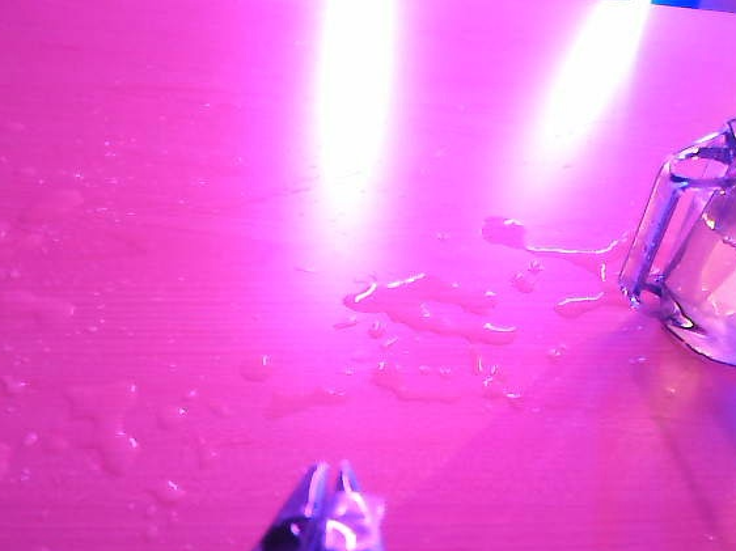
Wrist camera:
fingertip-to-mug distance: 9.4 in.
